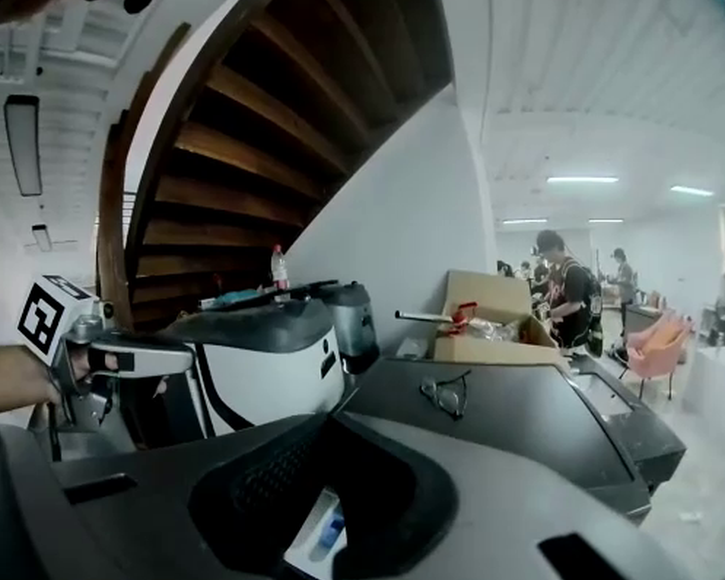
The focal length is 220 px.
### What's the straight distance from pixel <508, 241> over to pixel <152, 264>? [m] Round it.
7.1 m.

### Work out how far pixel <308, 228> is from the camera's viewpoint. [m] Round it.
1.9 m.

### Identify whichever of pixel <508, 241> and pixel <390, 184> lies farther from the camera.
Pixel <508, 241>.

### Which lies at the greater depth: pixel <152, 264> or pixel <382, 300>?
Pixel <382, 300>.

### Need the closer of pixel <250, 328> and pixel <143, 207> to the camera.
Pixel <250, 328>.

